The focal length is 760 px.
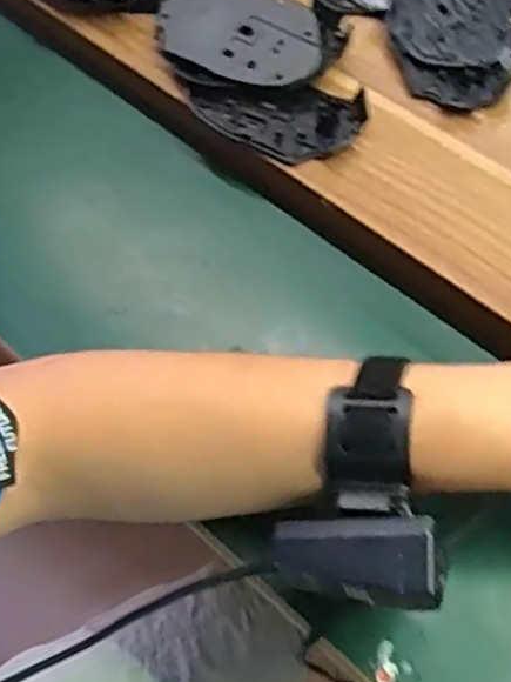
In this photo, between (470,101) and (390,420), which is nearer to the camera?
(390,420)

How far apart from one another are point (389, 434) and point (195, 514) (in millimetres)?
101

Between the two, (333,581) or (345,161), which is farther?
(345,161)

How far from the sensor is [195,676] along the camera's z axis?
475 mm

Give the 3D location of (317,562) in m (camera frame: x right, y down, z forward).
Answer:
(0.026, 0.090, 0.313)

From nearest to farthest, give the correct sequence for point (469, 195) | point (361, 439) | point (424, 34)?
point (361, 439) < point (469, 195) < point (424, 34)

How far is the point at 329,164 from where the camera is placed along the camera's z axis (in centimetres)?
45.4

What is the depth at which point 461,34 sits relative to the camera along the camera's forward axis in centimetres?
49.4

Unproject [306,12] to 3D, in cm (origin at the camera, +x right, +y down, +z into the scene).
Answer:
(3.3, -21.3, 48.3)

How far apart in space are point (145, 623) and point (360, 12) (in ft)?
1.420

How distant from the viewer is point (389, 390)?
313 millimetres

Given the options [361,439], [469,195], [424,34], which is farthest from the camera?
[424,34]

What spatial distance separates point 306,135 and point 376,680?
0.302 metres

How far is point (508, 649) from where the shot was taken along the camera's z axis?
0.342m

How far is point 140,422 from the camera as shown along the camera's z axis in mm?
334

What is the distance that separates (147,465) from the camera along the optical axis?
333 mm

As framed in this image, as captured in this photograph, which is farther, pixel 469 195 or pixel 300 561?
pixel 469 195

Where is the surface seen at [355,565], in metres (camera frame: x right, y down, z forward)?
(0.041, 0.089, 0.305)

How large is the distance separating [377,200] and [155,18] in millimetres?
202

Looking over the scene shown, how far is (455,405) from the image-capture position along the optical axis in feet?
1.015

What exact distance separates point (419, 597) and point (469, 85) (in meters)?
0.330

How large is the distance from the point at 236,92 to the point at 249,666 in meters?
0.353

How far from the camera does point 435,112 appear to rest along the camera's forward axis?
0.478 metres
